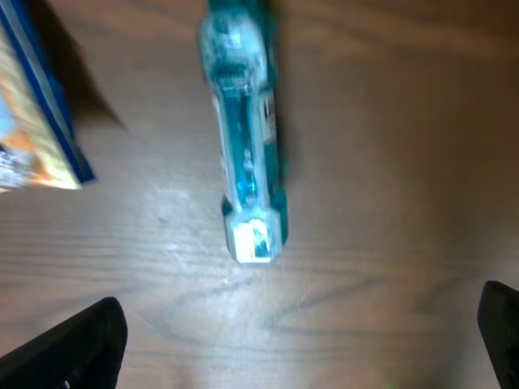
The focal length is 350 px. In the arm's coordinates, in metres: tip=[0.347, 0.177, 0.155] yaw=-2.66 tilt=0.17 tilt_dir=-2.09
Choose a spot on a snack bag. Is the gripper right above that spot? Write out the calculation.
Snack bag: at (15, 151)
Where the gripper would land: (267, 197)
Offset right in the image ≈ -0.127 m
Offset up in the image ≈ 0.024 m
Image right, in the arm's axes = (cos(yaw), sin(yaw)) = (cos(-2.66), sin(-2.66)) = (-0.886, -0.463)
Image up, in the arm's axes = (-sin(yaw), cos(yaw)) = (0.463, -0.886)
Move = offset right × image right + offset up × image up = -0.127 × (-0.886, -0.463) + 0.024 × (0.463, -0.886) = (0.124, 0.038) m
Goal = tip + move = (0.347, 0.177) + (0.124, 0.038) = (0.471, 0.215) m
Length of the move = √(0.124² + 0.038²) = 0.130 m
Lined up (within 0.02 m)? 0.130 ≥ 0.02, so no
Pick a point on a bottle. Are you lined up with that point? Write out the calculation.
Bottle: at (236, 30)
Where the gripper would land: (267, 197)
Offset right in the image ≈ -0.013 m
Offset up in the image ≈ 0.081 m
Image right, in the arm's axes = (cos(yaw), sin(yaw)) = (cos(-2.66), sin(-2.66)) = (-0.886, -0.463)
Image up, in the arm's axes = (-sin(yaw), cos(yaw)) = (0.463, -0.886)
Move = offset right × image right + offset up × image up = -0.013 × (-0.886, -0.463) + 0.081 × (0.463, -0.886) = (0.049, -0.066) m
Goal = tip + move = (0.347, 0.177) + (0.049, -0.066) = (0.396, 0.111) m
Length of the move = √(0.049² + (-0.066)²) = 0.082 m
Lined up (within 0.02 m)? 0.082 ≥ 0.02, so no
